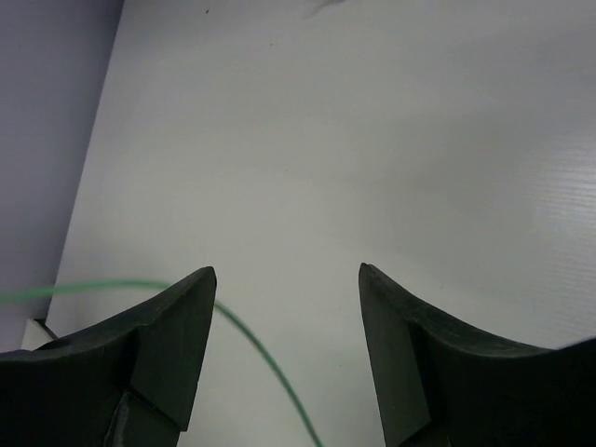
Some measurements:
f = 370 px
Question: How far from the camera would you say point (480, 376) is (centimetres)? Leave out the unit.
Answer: 5.0

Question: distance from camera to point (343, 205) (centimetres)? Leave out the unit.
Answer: 30.6

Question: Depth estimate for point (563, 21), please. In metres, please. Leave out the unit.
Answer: 0.226

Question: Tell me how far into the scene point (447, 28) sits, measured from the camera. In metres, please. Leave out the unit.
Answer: 0.273

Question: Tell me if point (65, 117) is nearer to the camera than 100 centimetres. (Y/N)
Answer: Y

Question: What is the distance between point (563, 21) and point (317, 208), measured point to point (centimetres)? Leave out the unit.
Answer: 20.9

